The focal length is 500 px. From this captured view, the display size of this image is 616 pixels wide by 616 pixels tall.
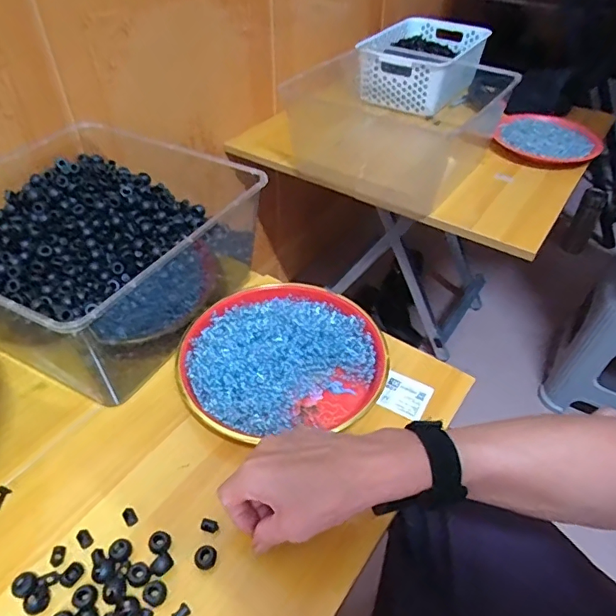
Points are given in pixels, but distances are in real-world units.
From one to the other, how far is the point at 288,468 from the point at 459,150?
63.8 centimetres

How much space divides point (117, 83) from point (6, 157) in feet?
0.568

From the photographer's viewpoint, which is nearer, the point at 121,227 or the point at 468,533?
the point at 468,533

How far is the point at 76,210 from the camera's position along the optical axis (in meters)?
0.584

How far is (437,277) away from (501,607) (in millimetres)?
903

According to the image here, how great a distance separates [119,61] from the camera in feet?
2.118

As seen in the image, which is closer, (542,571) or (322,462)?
(322,462)

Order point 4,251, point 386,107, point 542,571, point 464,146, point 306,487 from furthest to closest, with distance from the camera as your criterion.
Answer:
1. point 386,107
2. point 464,146
3. point 4,251
4. point 542,571
5. point 306,487

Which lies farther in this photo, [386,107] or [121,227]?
[386,107]

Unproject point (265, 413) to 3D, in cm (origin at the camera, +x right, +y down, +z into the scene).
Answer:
(-4.1, 10.3, 48.7)

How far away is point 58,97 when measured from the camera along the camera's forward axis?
61.6cm

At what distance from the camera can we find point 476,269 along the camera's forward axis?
1.203 meters

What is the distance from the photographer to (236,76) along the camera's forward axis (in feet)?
2.670

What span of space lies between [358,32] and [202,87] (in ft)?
1.507

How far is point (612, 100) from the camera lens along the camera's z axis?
4.123 ft

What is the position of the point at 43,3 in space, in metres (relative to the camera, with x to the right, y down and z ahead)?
(-0.291, -0.335, 0.554)

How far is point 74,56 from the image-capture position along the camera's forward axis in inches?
23.95

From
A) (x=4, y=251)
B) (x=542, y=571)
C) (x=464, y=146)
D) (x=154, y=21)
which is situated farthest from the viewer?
(x=464, y=146)

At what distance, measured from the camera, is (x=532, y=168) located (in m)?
0.818

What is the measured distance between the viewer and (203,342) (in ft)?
1.723

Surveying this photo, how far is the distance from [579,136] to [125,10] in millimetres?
711

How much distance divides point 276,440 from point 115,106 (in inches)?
20.70

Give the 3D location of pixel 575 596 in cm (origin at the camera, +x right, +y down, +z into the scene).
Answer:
(25.2, 27.3, 46.8)
